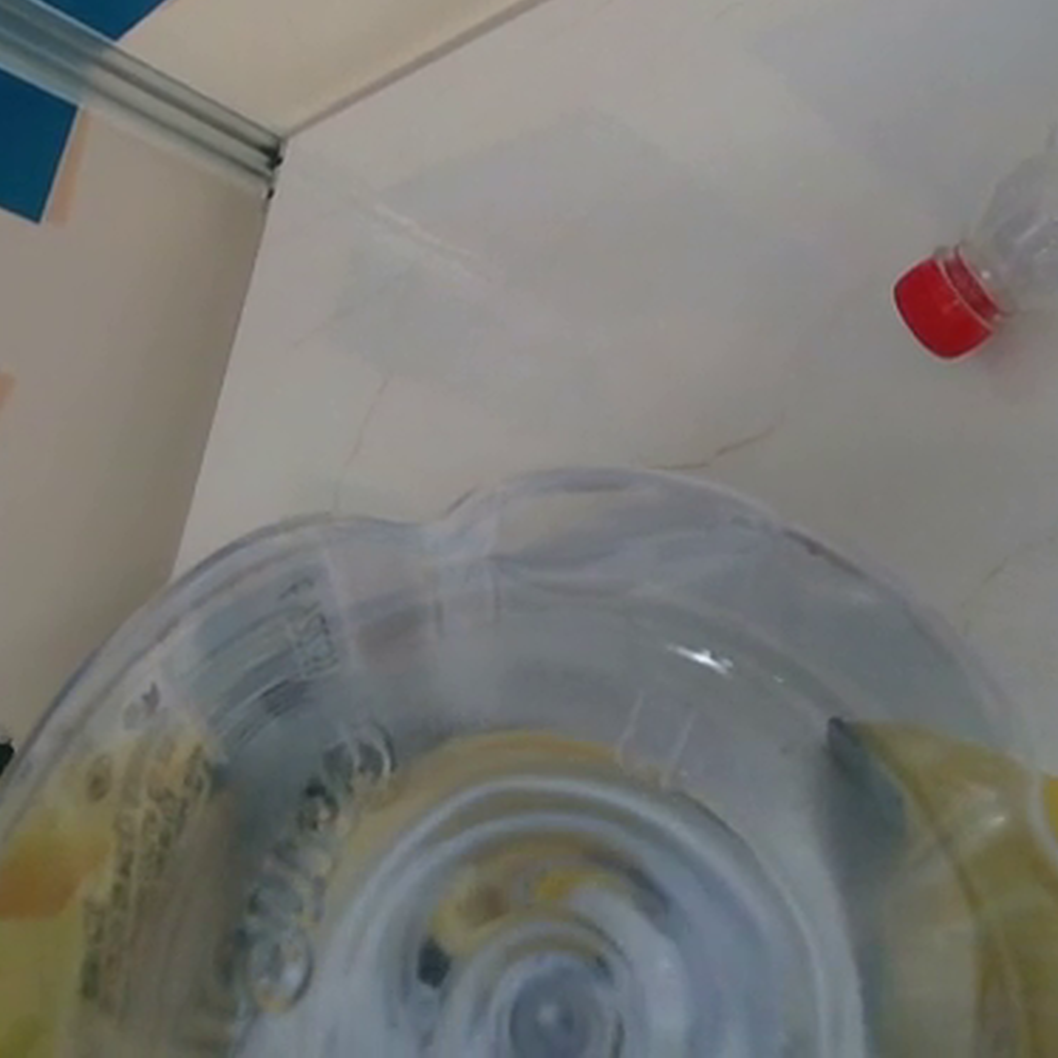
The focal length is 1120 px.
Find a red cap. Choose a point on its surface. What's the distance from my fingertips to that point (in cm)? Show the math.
Where the fingertips would meet: at (561, 777), depth ≈ 9.4 cm
Red cap: at (943, 301), depth ≈ 33.7 cm
Ahead = object depth - fingertip depth = 33.7 - 9.4 = 24.3 cm
Right of the fingertips ≈ 11.9 cm
Down from the fingertips ≈ -5.7 cm
Distance = sqrt(ahead^2 + right^2 + down^2) = sqrt(24.3^2 + 11.9^2 + (-5.7)^2) = 27.7 cm
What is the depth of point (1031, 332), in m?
0.35
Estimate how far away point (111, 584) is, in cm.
78.5
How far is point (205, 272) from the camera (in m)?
0.88
